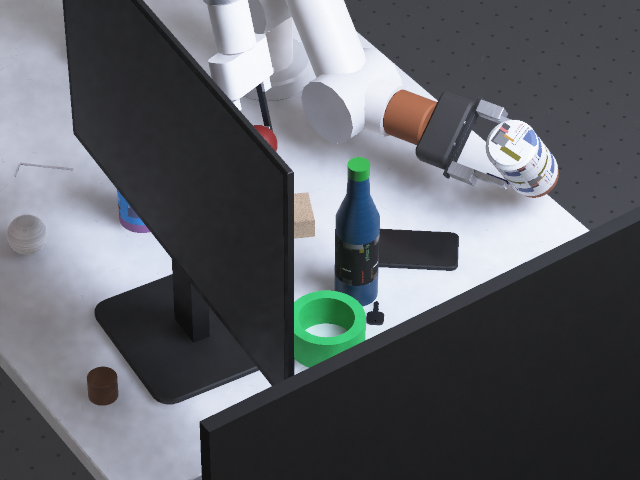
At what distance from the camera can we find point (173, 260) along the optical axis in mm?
3125

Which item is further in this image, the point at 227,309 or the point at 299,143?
the point at 299,143

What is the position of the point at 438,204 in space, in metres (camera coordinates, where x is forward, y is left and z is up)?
(3.426, -0.171, 0.051)

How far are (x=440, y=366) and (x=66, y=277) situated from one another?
69.4 cm

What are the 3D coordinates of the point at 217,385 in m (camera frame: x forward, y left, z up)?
(3.145, 0.136, -0.192)

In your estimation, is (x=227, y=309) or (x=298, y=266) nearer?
(x=227, y=309)

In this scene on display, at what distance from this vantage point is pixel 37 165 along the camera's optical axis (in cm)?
348.2

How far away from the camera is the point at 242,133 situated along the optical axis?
2.755m

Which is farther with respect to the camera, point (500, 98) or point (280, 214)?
point (500, 98)

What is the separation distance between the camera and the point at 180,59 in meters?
2.852

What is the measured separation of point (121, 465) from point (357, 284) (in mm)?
427

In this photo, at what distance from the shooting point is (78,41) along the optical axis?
10.383 ft

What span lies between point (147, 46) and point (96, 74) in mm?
225

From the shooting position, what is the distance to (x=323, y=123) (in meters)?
3.426

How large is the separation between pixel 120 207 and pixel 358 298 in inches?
14.77

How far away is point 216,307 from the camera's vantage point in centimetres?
303.7

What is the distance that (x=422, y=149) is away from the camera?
3355 millimetres
